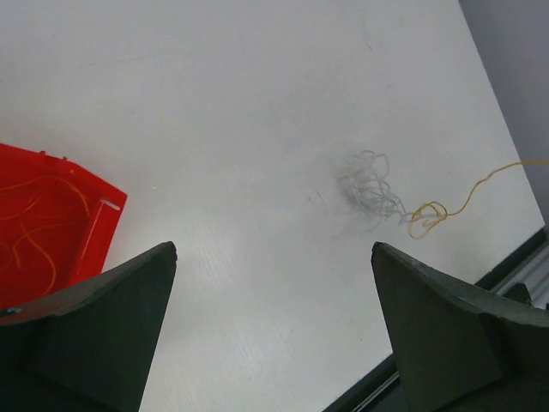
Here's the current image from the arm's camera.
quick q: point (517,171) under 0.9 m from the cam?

yep

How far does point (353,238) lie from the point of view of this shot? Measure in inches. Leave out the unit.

17.6

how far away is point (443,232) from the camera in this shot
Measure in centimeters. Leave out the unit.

52.8

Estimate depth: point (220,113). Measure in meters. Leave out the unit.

0.388

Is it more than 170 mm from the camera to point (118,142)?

yep

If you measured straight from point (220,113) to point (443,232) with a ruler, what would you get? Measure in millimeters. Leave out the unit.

385

